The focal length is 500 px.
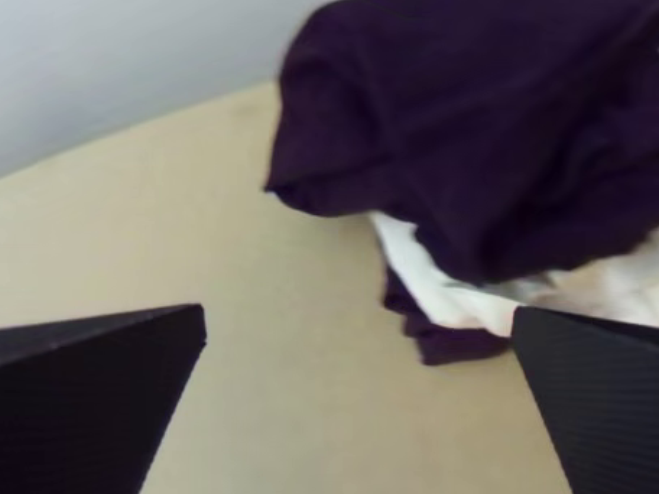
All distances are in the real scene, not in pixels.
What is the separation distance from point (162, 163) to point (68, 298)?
170mm

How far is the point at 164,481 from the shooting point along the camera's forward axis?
0.990 feet

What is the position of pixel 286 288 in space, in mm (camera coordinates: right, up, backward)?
(-31, -30, -360)

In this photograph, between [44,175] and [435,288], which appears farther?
[44,175]

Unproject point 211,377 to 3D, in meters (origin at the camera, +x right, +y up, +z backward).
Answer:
(-0.083, -0.093, -0.337)

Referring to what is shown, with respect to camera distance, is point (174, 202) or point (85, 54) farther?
point (85, 54)

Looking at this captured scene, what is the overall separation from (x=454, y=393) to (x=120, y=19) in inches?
23.45

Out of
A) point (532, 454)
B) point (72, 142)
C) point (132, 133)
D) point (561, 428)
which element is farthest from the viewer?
point (72, 142)

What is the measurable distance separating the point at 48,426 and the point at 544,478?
0.845 ft

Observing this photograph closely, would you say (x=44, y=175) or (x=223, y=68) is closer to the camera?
(x=44, y=175)

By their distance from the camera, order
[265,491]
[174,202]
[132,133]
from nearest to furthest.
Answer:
[265,491]
[174,202]
[132,133]

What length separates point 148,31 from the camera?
1.918ft

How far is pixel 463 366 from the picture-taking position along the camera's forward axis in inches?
11.35

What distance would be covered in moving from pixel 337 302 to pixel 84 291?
25.0cm

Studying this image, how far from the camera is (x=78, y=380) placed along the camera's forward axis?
66mm

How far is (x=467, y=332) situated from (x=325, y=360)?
0.096 metres

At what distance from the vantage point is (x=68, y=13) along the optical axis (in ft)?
1.806

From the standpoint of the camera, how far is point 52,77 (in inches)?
24.83

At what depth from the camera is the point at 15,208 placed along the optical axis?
0.553 meters

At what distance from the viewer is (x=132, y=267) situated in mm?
423

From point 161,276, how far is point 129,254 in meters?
0.052

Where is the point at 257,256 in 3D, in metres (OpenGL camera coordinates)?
(-0.056, -0.008, -0.386)

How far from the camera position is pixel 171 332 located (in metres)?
0.094
